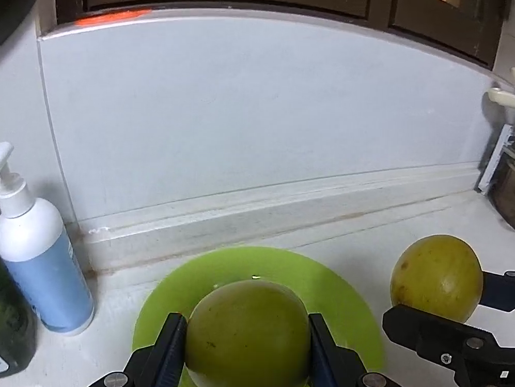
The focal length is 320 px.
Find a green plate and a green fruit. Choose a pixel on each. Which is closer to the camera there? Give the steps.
Green plate: at (357, 318), depth ≈ 28.7 cm
Green fruit: at (248, 344), depth ≈ 9.4 cm
Compare the depths: 9.4 < 28.7
Closer: green fruit
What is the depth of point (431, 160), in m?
0.458
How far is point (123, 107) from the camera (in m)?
0.244
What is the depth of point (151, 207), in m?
0.325
